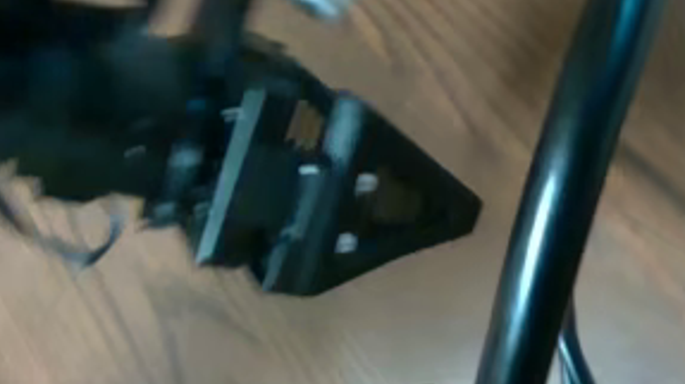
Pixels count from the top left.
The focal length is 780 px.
(1) What's the z-distance of the surface at <402, 375> from the camera, in centimetres? Roughly is fine.
Solution: Around 44 cm
(2) The surface at <449, 382> and the surface at <342, 153>: distance, in centimetres? Roughly is fine.
Solution: Around 22 cm
(3) Which has the larger distance to the camera, the surface at <311, 51> or the surface at <564, 234>?
Solution: The surface at <311, 51>
(4) depth check: the surface at <449, 382> vs the surface at <342, 153>, which is farther
Solution: The surface at <449, 382>
(5) Can you estimate how far the surface at <402, 375> is from the surface at <311, 51>, in centimetres? Roughly is fine.
Solution: Around 23 cm
(6) I want to know how far the surface at <636, 349> is from the camera. Answer in centimetres. Roughly is fine.
Solution: Around 37 cm
(7) Measure the surface at <640, 304> to the surface at <636, 349>, straight line. Answer in centimetres. Roughly is fine.
Solution: Around 2 cm
